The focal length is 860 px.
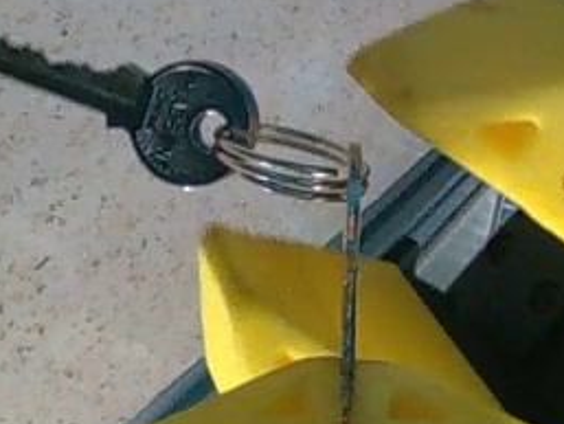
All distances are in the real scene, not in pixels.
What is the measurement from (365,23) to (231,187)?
4.34 inches

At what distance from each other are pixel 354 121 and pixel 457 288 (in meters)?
0.263

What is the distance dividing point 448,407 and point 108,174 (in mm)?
212

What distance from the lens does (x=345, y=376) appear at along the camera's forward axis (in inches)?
3.39

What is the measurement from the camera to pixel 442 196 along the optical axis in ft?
1.991

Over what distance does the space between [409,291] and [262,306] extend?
0.190 feet

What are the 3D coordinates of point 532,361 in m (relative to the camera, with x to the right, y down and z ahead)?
(0.046, 0.027, 0.158)

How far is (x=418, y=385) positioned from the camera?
84 millimetres

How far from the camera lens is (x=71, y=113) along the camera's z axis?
0.250 meters

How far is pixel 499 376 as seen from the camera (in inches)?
5.92

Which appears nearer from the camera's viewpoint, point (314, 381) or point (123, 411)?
point (314, 381)

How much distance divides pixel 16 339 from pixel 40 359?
0.64 inches

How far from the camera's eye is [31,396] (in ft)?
0.949

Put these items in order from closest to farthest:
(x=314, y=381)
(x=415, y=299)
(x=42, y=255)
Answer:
(x=314, y=381) < (x=415, y=299) < (x=42, y=255)

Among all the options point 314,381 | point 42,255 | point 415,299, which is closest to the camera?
point 314,381

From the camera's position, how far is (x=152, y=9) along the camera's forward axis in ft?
0.861

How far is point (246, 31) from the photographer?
0.312 meters

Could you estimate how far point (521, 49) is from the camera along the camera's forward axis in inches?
3.93

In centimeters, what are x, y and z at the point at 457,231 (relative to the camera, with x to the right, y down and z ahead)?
(13.9, 1.5, 67.6)

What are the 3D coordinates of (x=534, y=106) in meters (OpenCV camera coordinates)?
(0.028, -0.012, 0.094)

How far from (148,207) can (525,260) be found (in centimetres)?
16.7

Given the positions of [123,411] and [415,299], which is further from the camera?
[123,411]
